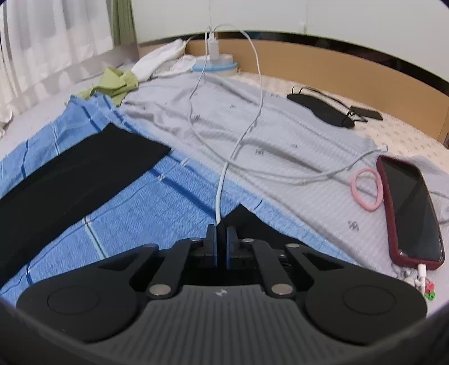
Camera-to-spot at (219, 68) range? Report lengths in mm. 560
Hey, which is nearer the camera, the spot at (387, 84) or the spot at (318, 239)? spot at (318, 239)
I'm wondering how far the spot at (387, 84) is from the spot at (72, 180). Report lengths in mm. 620
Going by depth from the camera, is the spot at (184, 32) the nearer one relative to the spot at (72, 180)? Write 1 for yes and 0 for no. 0
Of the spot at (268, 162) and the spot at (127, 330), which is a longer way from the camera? spot at (268, 162)
